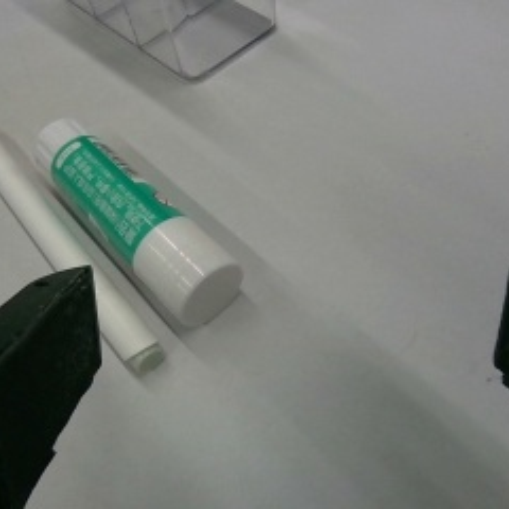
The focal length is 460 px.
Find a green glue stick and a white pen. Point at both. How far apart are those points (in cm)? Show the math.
Green glue stick: at (183, 266), depth ≈ 13.8 cm
White pen: at (126, 334), depth ≈ 14.3 cm
Gap across the image ≈ 2.8 cm
Depth gap = 14.3 − 13.8 = 0.5 cm
Distance = √(gap across the image² + depth gap²) = √(2.8² + 0.5²) = 2.8 cm
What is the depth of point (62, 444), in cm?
13.7
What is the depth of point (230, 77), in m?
0.22
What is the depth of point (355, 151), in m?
0.18
